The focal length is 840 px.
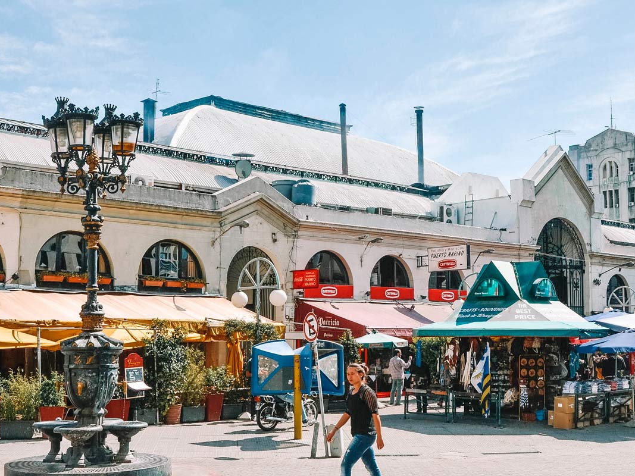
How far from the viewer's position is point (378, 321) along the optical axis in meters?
29.7

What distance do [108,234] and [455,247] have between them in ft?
44.1

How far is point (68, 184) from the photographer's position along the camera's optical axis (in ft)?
49.9

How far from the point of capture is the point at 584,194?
42.9 m

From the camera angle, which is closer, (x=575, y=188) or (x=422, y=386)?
(x=422, y=386)

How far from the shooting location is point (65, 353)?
12205mm

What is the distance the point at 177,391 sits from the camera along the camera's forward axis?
833 inches

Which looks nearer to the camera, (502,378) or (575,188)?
(502,378)

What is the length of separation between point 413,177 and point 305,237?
52.9ft

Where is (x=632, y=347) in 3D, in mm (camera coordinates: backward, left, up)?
(-21539, -8165, -2833)

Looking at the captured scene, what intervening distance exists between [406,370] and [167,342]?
431 inches

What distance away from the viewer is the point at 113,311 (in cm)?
2274

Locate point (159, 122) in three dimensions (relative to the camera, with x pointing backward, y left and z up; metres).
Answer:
(-40.51, 7.53, 5.51)

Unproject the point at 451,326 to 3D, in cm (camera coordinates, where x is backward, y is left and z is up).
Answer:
(-2208, -355, -235)

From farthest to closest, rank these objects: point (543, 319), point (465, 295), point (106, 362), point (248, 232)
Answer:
point (465, 295), point (248, 232), point (543, 319), point (106, 362)

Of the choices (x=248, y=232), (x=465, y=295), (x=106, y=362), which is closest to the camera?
(x=106, y=362)

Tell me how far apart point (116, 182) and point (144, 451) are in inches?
203

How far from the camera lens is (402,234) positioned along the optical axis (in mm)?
33745

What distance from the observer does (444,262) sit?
32.6m

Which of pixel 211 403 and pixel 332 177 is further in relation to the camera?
pixel 332 177

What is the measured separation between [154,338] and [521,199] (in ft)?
74.3

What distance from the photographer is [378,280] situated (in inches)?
1316

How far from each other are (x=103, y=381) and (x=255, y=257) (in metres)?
17.5
